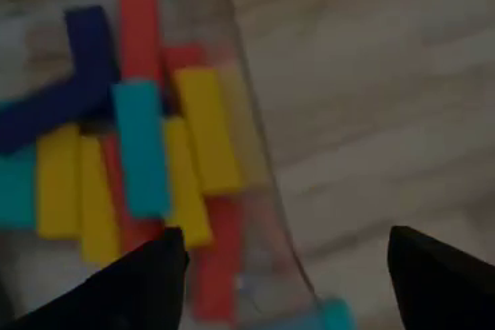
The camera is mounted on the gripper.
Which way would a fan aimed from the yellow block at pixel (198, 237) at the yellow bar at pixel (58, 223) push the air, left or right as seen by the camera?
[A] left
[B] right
A
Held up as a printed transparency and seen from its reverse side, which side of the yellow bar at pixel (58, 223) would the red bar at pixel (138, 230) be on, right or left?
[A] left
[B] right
A
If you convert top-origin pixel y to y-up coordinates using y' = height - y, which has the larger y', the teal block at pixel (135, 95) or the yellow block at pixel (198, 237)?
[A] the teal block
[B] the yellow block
A
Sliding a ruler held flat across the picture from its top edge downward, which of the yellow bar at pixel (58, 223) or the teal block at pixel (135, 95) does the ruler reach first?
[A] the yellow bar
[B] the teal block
B
